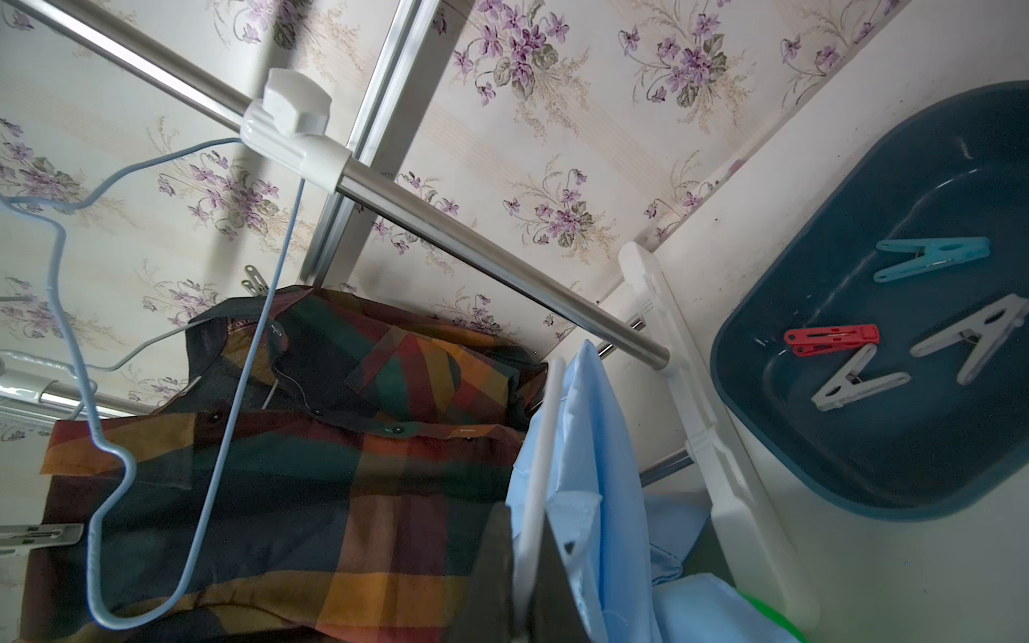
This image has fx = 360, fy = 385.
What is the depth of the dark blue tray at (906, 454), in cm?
23.0
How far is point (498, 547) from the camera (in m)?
0.076
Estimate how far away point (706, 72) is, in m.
0.422
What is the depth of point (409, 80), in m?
0.408
